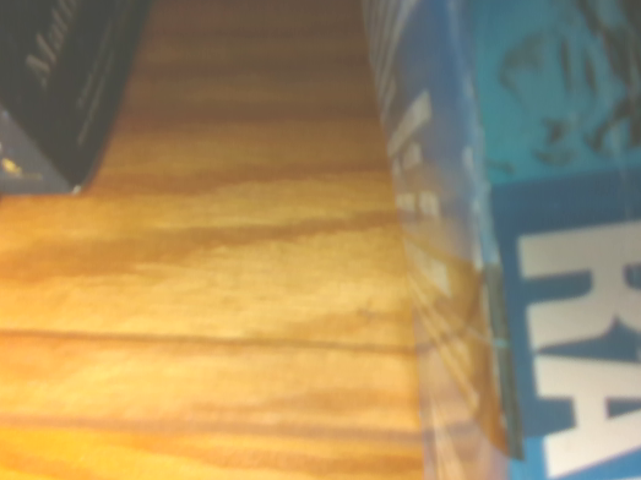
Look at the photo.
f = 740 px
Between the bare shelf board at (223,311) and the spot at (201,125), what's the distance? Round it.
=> 5 centimetres.
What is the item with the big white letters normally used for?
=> It looks like a printed box, which is normally used to hold and protect a product.
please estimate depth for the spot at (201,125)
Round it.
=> 19 centimetres.
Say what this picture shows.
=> It shows a blurry close view of a wooden surface with a blue printed box on the right and part of a dark box at the top left.
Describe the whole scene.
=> A striped, warm-coloured wooden surface fills the middle of the view and is brightest toward the lower left. On the right is a blue box with large white letters and a face-like picture, and the corner of a dark box with pale writing shows at the top left. The image is blurry.
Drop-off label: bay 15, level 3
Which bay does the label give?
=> The label gives bay 15.
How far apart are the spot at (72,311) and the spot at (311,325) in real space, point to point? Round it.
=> 6 centimetres.
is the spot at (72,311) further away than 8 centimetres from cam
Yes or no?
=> Yes.
